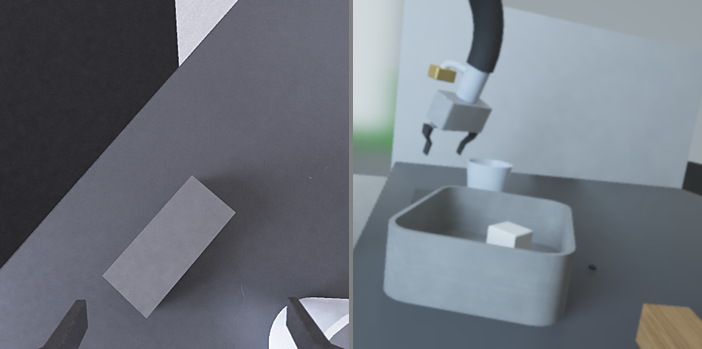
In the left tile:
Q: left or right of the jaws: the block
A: Left
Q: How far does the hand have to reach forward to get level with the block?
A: 8.8cm
